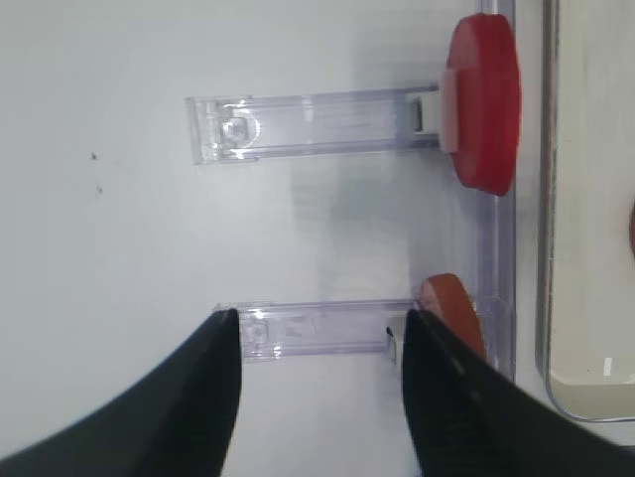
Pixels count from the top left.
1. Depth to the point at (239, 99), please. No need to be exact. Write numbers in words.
twenty-nine centimetres
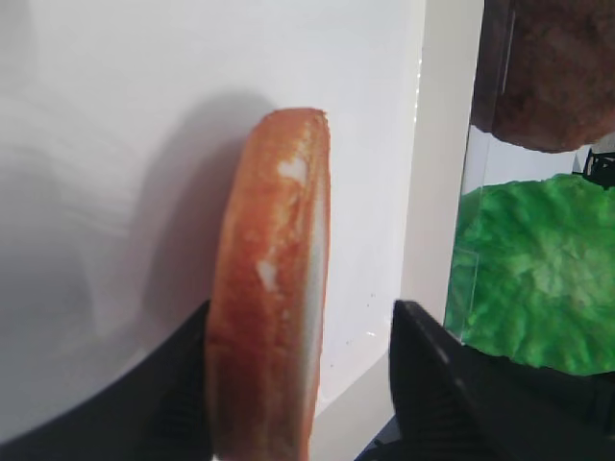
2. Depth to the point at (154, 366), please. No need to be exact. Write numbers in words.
eight centimetres
